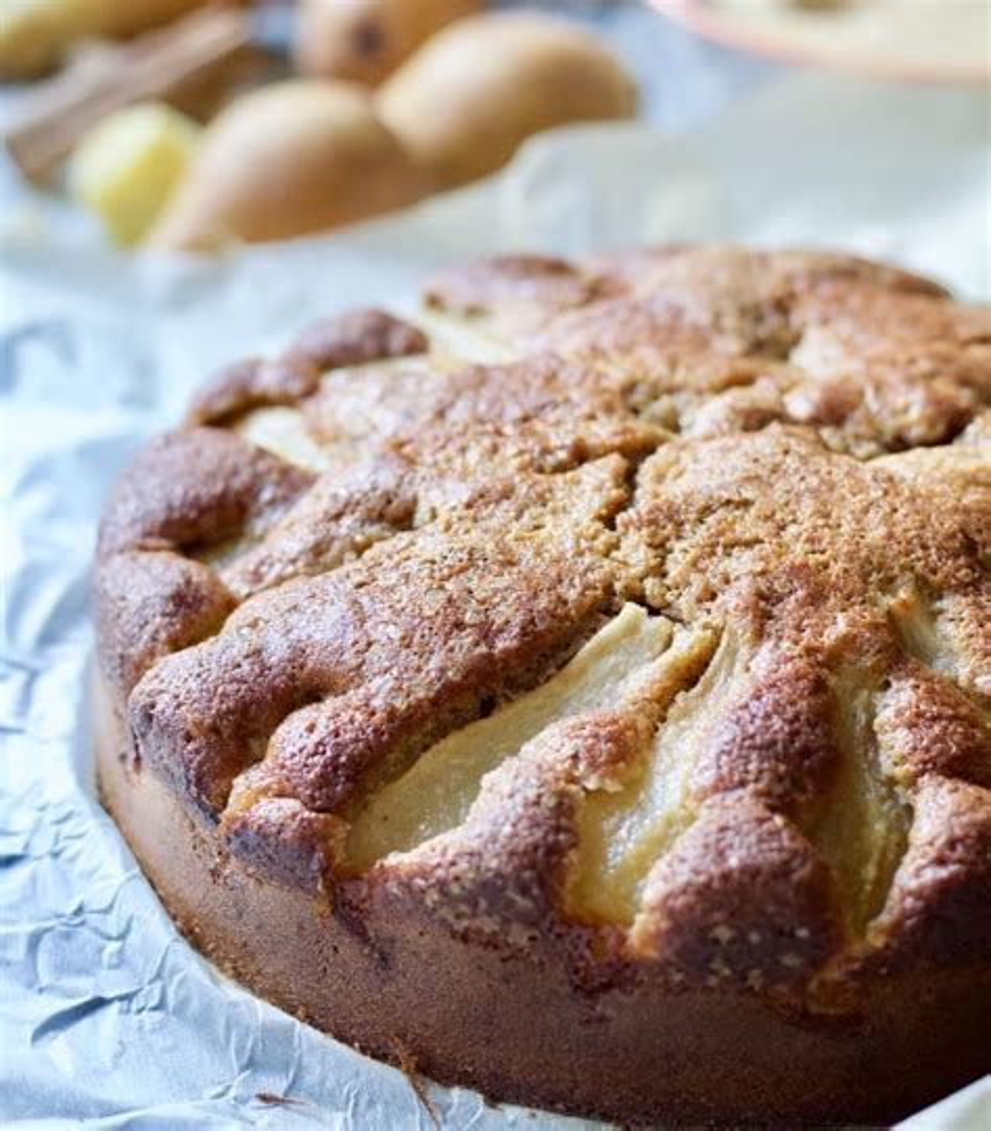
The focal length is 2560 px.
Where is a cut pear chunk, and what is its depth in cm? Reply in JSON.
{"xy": [502, 739], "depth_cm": 44.2}
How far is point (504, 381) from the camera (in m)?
0.519
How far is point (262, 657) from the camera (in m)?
0.458
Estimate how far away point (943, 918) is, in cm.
41.4
